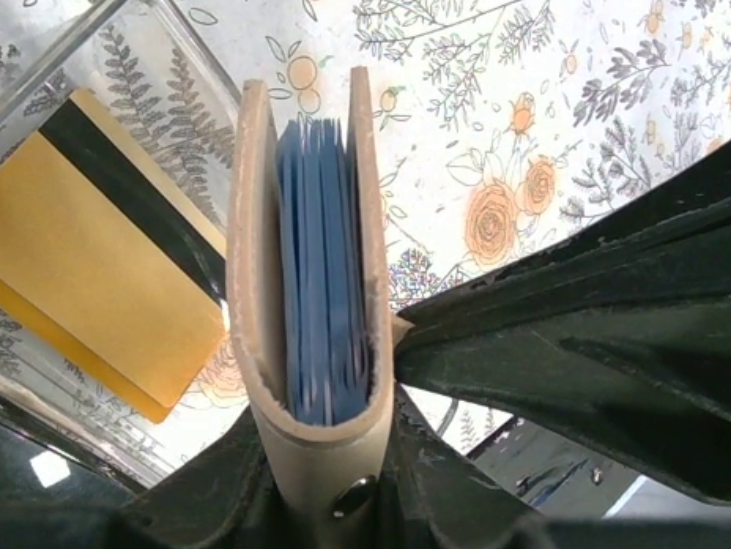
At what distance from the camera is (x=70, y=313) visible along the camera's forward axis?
190mm

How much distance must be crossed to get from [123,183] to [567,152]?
0.245 metres

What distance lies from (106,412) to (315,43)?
0.473ft

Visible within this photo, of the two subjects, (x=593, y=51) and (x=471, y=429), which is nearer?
(x=471, y=429)

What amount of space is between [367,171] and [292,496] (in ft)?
0.156

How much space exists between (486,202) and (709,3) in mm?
254

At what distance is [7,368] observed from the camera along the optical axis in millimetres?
185

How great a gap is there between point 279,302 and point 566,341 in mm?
60

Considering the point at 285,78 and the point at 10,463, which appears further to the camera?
the point at 285,78

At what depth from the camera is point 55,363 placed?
19.2 cm

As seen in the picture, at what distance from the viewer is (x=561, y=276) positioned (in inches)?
5.02

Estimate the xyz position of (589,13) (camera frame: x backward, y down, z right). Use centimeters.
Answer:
(-35.8, -13.4, 11.6)

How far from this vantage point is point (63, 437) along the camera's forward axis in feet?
0.648

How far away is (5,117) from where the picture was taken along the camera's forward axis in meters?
0.178

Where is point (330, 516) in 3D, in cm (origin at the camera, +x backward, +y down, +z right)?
(-8.8, 3.2, -0.5)

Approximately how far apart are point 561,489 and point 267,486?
1.187ft

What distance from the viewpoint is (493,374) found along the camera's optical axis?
138mm

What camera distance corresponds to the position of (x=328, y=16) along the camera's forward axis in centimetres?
24.6

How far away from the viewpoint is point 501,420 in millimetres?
358

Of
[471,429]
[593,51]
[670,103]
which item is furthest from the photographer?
[670,103]

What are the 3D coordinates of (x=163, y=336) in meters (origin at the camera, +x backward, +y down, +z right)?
(-0.211, 0.020, -0.064)

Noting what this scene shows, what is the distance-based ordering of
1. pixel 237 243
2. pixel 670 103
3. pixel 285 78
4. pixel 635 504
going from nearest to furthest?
pixel 237 243
pixel 285 78
pixel 670 103
pixel 635 504

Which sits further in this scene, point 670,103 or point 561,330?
point 670,103
